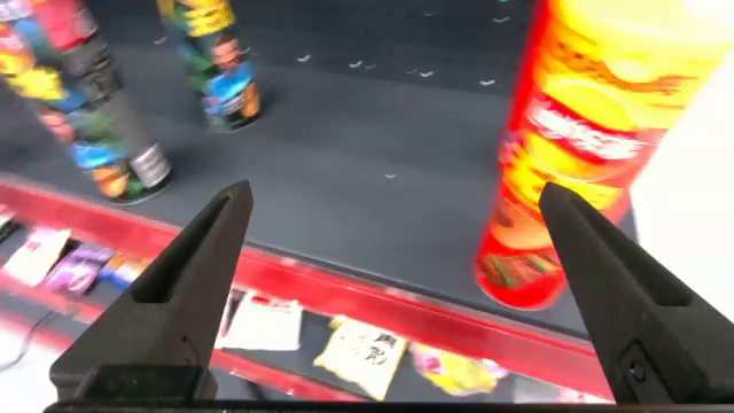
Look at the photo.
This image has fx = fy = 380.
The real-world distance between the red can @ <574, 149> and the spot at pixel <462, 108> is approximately 303 mm.
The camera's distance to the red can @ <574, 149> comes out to 166 mm.
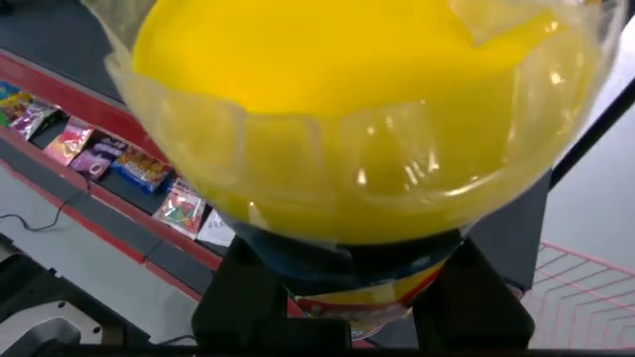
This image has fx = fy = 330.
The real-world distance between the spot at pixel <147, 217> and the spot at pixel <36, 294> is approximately 383 mm.
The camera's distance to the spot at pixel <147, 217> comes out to 774 mm.
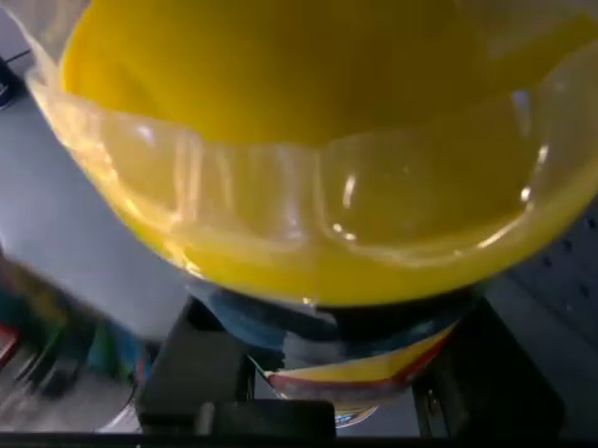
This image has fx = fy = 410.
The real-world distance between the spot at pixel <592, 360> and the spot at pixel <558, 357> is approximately 20 mm.
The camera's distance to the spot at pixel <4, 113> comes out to 409 mm.
